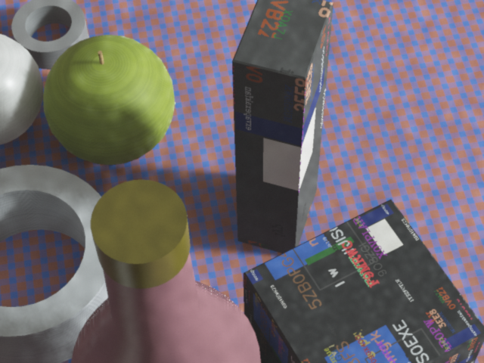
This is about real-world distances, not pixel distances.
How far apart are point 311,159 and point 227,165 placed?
97 millimetres

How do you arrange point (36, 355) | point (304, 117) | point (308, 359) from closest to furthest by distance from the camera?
point (308, 359), point (304, 117), point (36, 355)

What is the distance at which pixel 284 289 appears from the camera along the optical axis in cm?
44.8

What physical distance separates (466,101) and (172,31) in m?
0.210

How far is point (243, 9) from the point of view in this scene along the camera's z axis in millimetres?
770

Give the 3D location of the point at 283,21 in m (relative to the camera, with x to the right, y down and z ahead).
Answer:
(0.020, -0.078, 0.529)

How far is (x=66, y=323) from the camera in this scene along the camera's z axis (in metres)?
0.595

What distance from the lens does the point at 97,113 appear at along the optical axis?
0.643 metres

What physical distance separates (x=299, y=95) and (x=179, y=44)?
0.248 m

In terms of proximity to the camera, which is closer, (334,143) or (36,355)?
(36,355)

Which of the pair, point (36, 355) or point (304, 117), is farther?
point (36, 355)

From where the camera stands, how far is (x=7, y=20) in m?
0.767

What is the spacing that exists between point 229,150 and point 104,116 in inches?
3.89

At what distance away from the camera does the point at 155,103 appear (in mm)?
656

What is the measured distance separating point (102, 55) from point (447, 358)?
303 millimetres

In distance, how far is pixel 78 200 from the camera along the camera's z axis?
2.074 ft

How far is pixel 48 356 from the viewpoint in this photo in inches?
24.31

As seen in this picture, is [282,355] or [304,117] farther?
[304,117]

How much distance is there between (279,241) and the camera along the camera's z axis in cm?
65.4

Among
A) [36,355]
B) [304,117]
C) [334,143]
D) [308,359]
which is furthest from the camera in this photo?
[334,143]

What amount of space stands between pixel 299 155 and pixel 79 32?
23.7 centimetres

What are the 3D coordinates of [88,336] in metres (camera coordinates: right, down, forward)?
(-0.059, 0.060, 0.413)

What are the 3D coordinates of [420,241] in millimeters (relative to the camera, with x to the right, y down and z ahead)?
(76, 26, 459)
